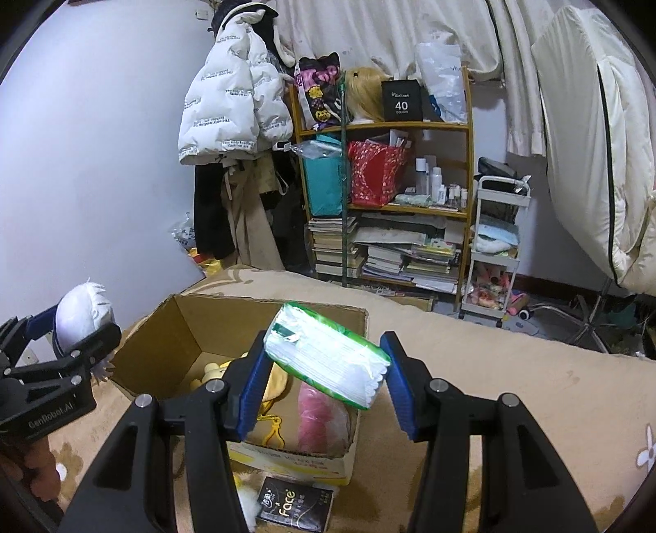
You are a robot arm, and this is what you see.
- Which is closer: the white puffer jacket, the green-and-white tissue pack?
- the green-and-white tissue pack
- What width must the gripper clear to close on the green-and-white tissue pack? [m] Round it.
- 0.03 m
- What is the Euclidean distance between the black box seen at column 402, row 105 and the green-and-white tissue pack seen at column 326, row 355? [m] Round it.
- 0.93 m
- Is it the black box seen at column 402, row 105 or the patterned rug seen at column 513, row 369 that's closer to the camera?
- the patterned rug
